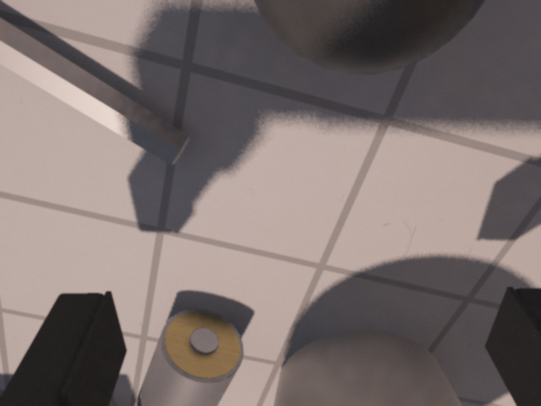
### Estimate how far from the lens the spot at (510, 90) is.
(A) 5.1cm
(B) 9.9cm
B

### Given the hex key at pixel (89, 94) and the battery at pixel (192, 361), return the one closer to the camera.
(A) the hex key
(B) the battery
A

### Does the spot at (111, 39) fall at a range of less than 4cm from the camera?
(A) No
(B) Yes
A

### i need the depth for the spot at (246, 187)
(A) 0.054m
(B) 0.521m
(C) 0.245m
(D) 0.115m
D

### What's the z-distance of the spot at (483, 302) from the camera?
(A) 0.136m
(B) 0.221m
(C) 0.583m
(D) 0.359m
A

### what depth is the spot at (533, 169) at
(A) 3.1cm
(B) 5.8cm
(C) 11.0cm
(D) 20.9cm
C

